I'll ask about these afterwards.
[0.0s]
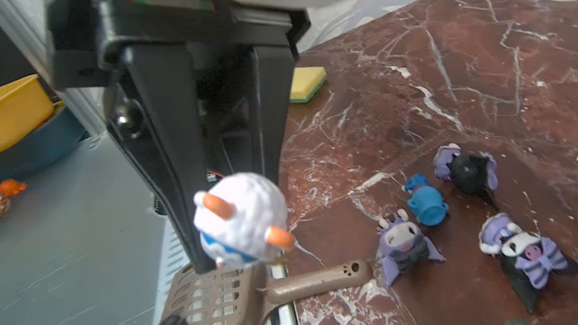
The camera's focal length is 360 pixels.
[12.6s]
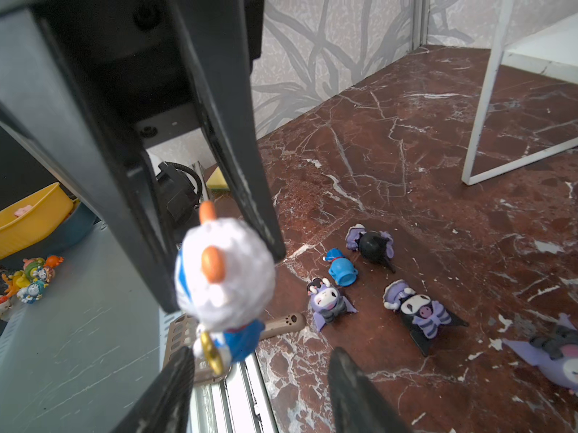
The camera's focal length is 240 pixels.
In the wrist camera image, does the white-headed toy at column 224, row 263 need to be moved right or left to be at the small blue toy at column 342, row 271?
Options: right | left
right

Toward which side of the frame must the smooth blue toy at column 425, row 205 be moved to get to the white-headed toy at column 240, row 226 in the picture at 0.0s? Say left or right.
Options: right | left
left

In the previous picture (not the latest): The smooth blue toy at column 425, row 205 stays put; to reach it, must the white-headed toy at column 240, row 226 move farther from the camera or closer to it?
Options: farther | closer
farther

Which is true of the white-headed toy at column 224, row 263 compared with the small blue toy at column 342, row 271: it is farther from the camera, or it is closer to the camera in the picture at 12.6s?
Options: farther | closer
closer

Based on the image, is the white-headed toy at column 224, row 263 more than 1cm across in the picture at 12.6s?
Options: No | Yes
Yes

